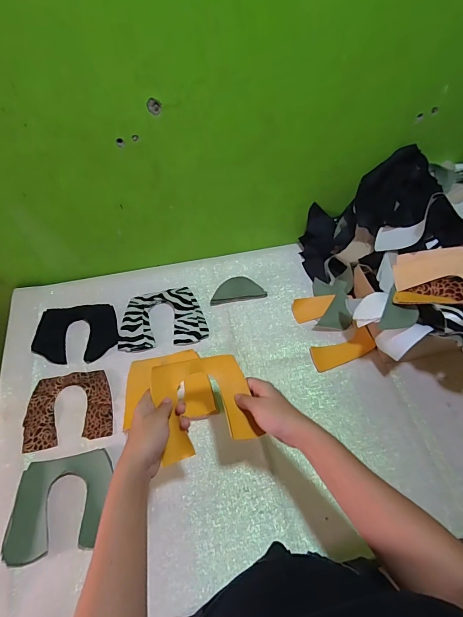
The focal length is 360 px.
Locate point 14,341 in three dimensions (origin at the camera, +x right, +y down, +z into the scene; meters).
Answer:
(-0.411, 0.063, 0.681)

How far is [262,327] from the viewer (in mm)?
705

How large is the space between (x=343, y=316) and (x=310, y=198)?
0.250 metres

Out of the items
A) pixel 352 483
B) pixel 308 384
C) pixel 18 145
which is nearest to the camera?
pixel 352 483

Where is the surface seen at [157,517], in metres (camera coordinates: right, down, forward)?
(-0.109, 0.307, 0.528)

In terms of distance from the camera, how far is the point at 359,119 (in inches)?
23.74

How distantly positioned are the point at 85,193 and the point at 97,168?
59 millimetres

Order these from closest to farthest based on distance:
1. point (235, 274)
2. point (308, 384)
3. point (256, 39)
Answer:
point (256, 39) → point (308, 384) → point (235, 274)

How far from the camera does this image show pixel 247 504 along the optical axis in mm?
539

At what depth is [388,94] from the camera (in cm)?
58.6

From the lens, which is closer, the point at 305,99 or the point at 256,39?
the point at 256,39

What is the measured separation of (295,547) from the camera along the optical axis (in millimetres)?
505

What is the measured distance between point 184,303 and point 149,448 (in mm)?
358

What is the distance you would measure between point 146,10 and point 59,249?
45.3cm

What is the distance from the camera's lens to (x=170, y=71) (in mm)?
497

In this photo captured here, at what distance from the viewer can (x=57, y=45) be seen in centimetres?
45.6

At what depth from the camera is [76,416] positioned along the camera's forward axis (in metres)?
0.610

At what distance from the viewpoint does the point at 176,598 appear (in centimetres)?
47.3

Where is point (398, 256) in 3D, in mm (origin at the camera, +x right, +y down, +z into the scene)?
(292, -91, 628)

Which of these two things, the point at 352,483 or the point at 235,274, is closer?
the point at 352,483

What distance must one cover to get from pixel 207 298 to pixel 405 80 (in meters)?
0.507

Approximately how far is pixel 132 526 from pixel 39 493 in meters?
0.252

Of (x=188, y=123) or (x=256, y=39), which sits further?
(x=188, y=123)
